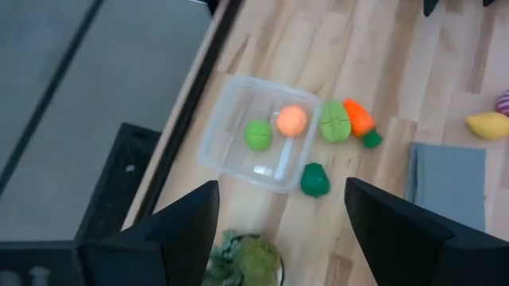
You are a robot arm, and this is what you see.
**Forward gap along the approach axis between gripper tips and the peach-coloured ball located at (292, 118)? Roughly is fine. Spell it out.**
three hundred twenty-seven millimetres

**The peach-coloured ball located at (292, 118) on the left side of the tool? Reply YES or NO.**
NO

**Moving forward 440 millimetres along where it's aimed, does the hand stay short of the round green toy fruit located at (335, 119)? Reply YES or NO.**
NO

**In which direction and by how much should the end effector translate sideways to align with the green ball located at (257, 132)? Roughly is fine. Spell it out.**
left eleven millimetres

